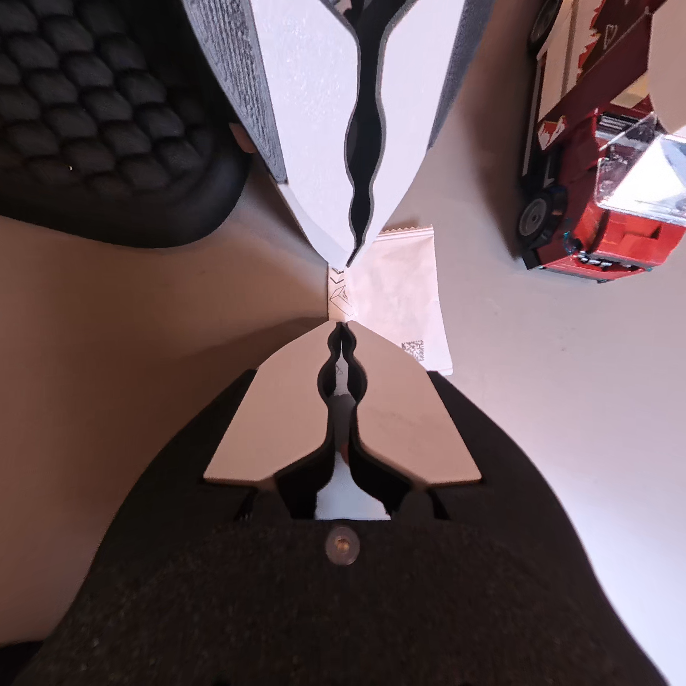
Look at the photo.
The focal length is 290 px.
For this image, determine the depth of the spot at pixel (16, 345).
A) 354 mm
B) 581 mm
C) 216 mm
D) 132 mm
D
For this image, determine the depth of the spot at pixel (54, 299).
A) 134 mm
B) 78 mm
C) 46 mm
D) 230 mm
A
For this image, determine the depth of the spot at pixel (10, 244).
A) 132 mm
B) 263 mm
A
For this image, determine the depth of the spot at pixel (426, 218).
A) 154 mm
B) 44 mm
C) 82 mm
A
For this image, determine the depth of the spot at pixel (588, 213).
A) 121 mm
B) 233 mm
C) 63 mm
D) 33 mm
A
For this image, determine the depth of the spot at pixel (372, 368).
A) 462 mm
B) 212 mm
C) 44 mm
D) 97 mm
D
